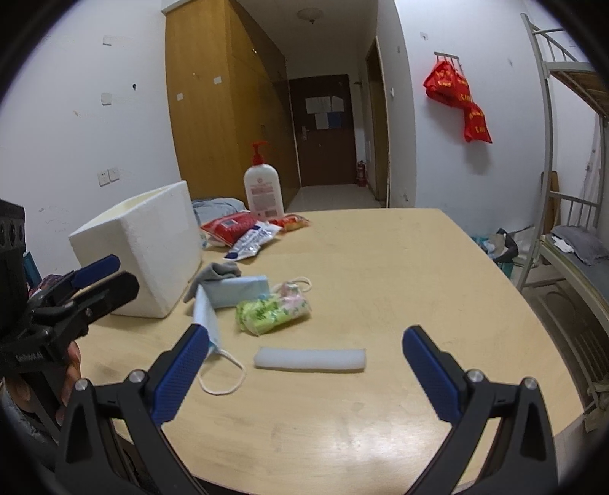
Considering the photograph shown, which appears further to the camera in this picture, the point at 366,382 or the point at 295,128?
the point at 295,128

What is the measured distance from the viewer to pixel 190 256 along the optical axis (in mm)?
376

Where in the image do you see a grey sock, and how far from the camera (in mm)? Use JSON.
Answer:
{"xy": [217, 272], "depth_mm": 284}

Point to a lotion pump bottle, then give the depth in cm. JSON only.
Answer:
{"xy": [263, 190], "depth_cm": 51.0}

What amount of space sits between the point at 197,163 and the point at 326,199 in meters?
2.040

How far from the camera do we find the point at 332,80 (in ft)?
10.175

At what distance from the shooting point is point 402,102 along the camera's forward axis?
1.378m

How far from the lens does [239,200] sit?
178.0 centimetres

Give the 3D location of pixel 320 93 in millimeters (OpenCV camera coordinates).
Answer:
(263, -2846, 3254)

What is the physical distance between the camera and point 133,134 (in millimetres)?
1095

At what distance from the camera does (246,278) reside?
0.975 feet

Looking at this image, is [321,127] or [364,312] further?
[321,127]

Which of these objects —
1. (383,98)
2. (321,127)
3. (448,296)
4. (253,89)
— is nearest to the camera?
(448,296)

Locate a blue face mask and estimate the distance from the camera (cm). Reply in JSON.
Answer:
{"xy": [232, 291], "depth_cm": 29.1}

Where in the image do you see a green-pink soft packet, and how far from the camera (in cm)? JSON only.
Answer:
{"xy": [274, 310], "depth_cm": 26.3}

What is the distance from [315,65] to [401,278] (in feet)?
14.065

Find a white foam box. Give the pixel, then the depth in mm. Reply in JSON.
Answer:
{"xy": [145, 248], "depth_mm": 254}

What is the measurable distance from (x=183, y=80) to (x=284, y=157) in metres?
1.864

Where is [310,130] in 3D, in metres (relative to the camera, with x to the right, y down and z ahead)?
(0.095, -2.247, 3.629)

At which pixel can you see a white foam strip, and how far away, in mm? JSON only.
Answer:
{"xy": [310, 359], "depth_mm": 210}

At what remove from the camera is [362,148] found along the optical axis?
3.679m

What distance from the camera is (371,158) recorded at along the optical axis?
3064mm

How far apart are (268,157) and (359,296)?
2.362 m
